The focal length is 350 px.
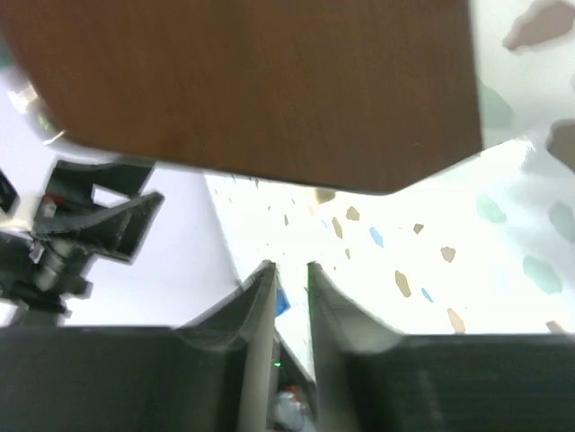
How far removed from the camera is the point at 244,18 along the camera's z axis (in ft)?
0.28

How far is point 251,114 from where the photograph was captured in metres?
0.09

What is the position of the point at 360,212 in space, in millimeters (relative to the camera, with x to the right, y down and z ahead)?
(43, -6, 231)

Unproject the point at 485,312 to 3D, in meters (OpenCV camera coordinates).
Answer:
(0.088, 0.042, 0.162)

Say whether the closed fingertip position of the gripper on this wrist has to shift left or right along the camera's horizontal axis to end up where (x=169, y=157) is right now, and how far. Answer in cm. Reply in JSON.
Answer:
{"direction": "left", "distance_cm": 2.9}

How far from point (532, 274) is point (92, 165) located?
474 millimetres

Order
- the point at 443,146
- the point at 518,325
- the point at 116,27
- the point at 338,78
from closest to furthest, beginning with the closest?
the point at 116,27 → the point at 338,78 → the point at 443,146 → the point at 518,325

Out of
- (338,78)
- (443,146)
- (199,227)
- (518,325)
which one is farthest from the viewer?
(199,227)

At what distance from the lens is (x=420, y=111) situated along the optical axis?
11.5 cm

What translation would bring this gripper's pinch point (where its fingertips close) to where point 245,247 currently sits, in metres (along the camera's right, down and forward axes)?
(-0.087, 0.030, 0.488)

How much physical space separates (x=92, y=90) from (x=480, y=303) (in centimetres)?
17.0

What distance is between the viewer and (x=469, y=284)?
0.16 metres

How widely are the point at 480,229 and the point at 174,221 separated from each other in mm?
723

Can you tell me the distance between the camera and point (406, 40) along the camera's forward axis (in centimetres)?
10.7

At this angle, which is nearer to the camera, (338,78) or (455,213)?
(338,78)

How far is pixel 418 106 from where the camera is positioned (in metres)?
0.11

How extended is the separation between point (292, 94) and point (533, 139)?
8.1 centimetres

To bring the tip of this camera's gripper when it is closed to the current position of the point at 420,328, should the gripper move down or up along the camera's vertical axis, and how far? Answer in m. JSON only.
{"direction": "down", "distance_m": 0.047}

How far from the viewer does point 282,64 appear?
92 mm

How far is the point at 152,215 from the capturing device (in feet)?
1.26

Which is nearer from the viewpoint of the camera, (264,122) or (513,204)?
(264,122)

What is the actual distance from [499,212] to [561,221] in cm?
2.2

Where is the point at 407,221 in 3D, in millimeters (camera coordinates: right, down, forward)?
(61, 0, 189)

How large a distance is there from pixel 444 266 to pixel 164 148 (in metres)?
0.14

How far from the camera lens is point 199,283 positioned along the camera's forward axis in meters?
0.85

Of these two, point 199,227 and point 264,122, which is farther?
point 199,227

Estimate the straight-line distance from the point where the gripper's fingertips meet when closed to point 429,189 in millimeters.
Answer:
74
